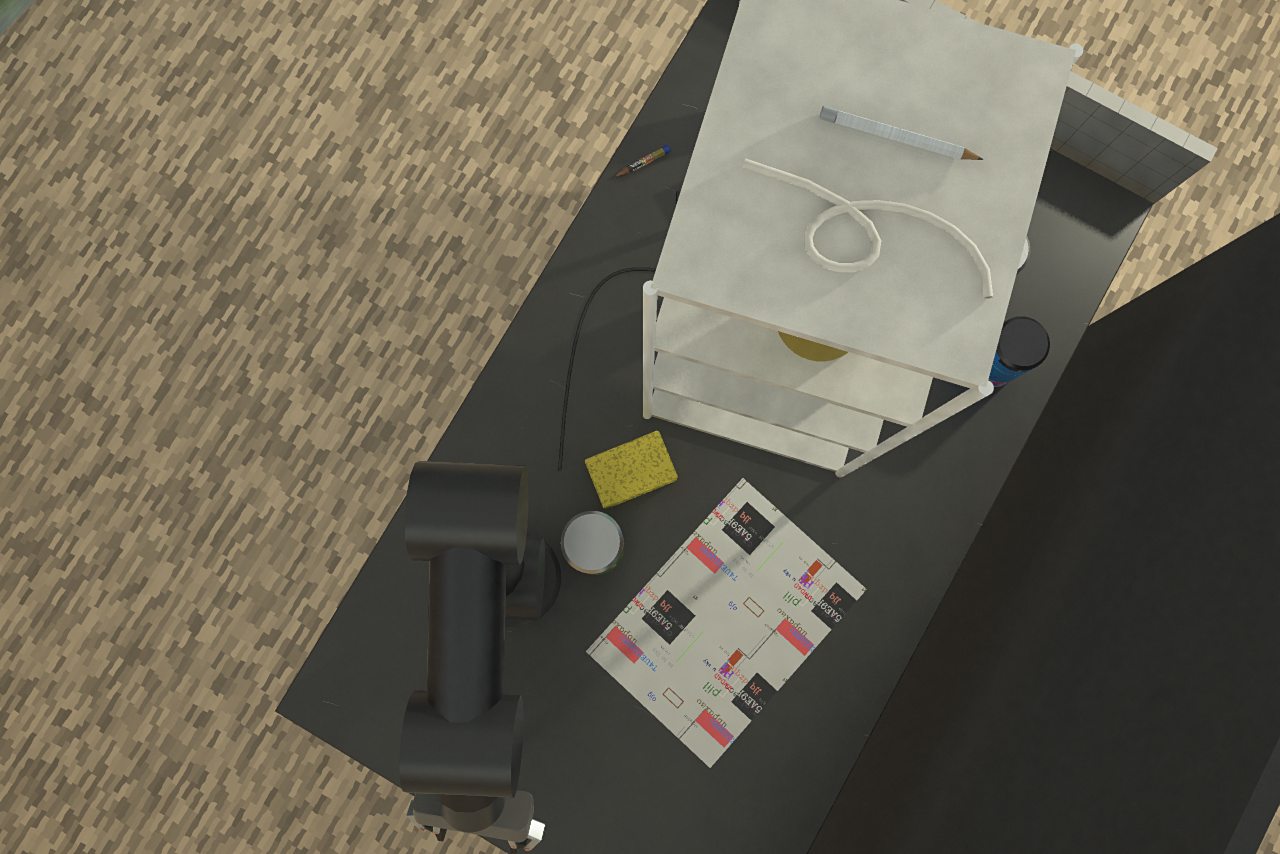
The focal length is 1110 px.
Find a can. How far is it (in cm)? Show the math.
Position in the image: (1018, 349)
Edges: (1015, 378), (1031, 318)
Size in the image = √((1031 - 1015)² + (378 - 318)²) = 62 px
Actual size ≈ 7.4 cm
Distance = focal length · actual size / size in the image = 1110 · 7.4 / 62 = 132.5 cm
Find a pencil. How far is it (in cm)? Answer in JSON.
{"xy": [644, 161], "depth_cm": 147.6}
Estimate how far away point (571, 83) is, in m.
2.508
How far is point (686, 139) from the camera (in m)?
1.491
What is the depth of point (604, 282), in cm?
145.9
